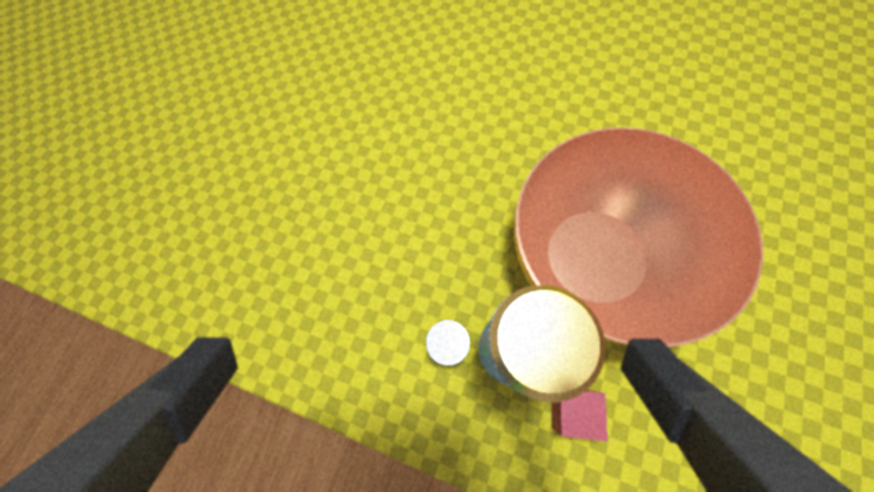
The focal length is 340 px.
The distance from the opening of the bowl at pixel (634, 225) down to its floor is 0.069 m.
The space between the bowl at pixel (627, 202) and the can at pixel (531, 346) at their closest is 0.005 m.
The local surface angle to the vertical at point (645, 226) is 49°.
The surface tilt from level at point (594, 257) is 0°.
